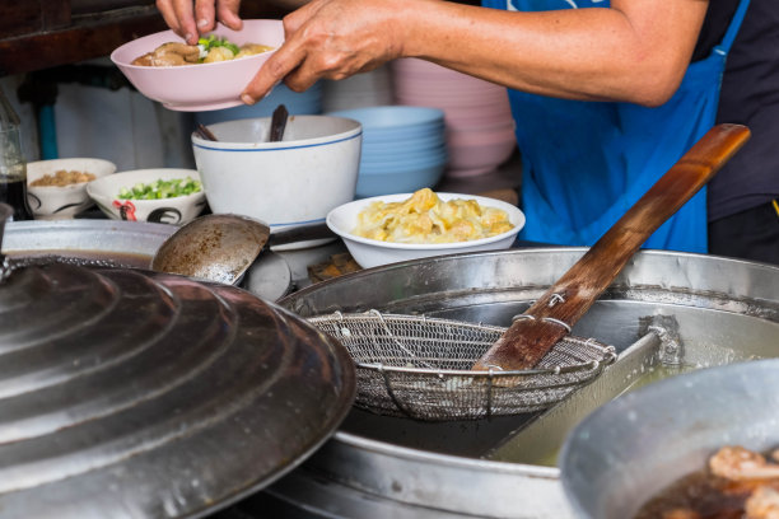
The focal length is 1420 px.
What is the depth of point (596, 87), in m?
1.247
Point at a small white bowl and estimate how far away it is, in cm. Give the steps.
Position in the image: (413, 249)
Endpoints: (334, 232), (522, 227)
Size in the image = sqrt((522 - 334)^2 + (232 - 227)^2) = 188 px
True size: about 17.8 cm
Distance from the camera = focal length * true size / size in the image = 1420 * 17.8 / 188 = 134.4 cm
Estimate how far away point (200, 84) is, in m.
1.307
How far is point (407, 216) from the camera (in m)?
1.390
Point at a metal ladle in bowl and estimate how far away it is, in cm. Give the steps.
Position in the image: (224, 246)
Endpoints: (152, 258), (327, 228)
Size in the image = sqrt((327 - 152)^2 + (258 - 228)^2) = 178 px
True size: about 16.0 cm
Distance from the camera = focal length * true size / size in the image = 1420 * 16.0 / 178 = 127.6 cm
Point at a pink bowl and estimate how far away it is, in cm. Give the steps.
Position in the image: (199, 75)
Endpoints: (130, 82), (283, 42)
Size in the image = sqrt((283 - 130)^2 + (82 - 42)^2) = 158 px
True size: about 14.6 cm
Distance from the camera = focal length * true size / size in the image = 1420 * 14.6 / 158 = 131.2 cm
